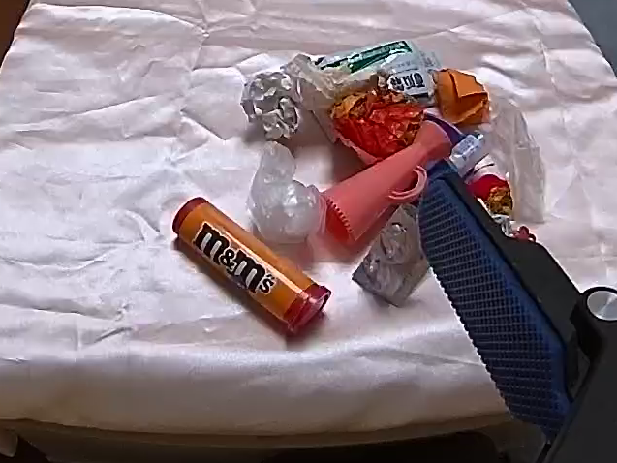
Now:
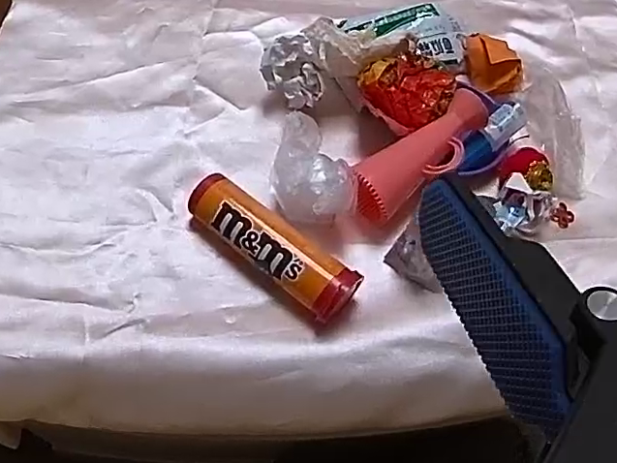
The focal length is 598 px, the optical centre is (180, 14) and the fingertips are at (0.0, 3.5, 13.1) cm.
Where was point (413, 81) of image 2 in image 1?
[381, 114]
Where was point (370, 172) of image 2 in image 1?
[339, 197]
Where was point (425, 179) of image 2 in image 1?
[391, 203]
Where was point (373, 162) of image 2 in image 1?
[342, 188]
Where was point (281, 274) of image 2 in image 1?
[255, 287]
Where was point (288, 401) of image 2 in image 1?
[262, 404]
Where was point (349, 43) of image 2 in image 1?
[323, 79]
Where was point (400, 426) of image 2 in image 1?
[368, 431]
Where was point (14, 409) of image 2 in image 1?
[11, 409]
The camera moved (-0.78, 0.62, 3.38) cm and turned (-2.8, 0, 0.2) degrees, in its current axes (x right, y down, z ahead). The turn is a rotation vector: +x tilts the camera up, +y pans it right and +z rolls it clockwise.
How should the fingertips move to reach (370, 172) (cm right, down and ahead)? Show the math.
In image 1: (339, 197)
Lens distortion: large, but it mostly cancels out here
With the camera's turn undone = (339, 197) rotated by (2.8, 0, -0.2) degrees = (337, 165)
Parallax in x = 337 - 370 = -33 px
Pixels from centre = 337 - 180 = 157 px
Depth = (focal length * move right - pixels from centre * move ahead) / parallax = (598 * (-0.78) - 157 * 3.38) / (-33) = (-466.44 - 530.66) / (-33) = -997.1 / (-33) = 30.2 cm
Right of the camera ~ 10.2 cm
Down from the camera ~ 8.5 cm
Offset = (right, down, depth) - fingertips = (10.2, 8.5, 30.2) - (0.0, 3.5, 13.1) = (10.2, 5.0, 17.1) cm
Between the fingers? no
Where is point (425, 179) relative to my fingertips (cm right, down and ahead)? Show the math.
In image 1: (391, 203)
Lens distortion: too large to triangulate
Estimated depth ~ 29.8 cm
Right of the camera ~ 13.4 cm
Down from the camera ~ 9.0 cm
Offset = (right, down, depth) - fingertips = (13.4, 9.0, 29.8) - (0.0, 3.5, 13.1) = (13.4, 5.5, 16.7) cm
Between the fingers? no
